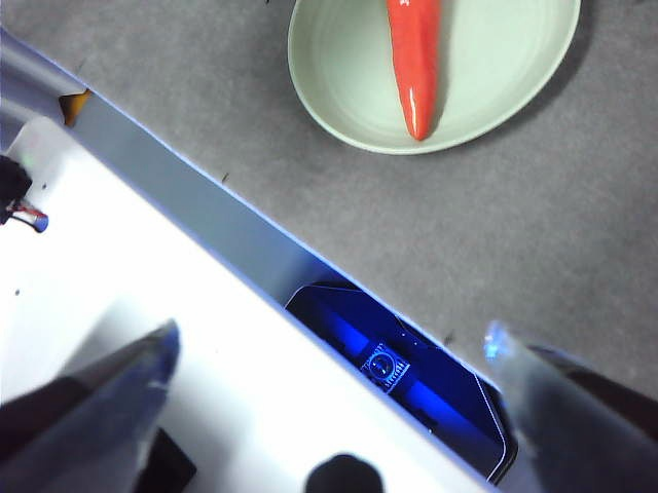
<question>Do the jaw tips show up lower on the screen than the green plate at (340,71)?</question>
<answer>Yes.</answer>
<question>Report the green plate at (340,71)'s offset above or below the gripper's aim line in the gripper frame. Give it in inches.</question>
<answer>About 2.7 inches up.</answer>
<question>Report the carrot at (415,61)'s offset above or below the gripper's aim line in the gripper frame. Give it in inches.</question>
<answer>About 2.9 inches up.</answer>
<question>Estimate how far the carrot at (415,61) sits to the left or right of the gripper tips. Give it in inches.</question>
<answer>Something like 2.1 inches right.</answer>
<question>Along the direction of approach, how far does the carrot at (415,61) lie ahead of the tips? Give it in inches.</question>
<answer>I'd say 8.5 inches.</answer>
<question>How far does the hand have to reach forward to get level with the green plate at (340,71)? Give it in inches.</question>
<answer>Still 10.5 inches.</answer>
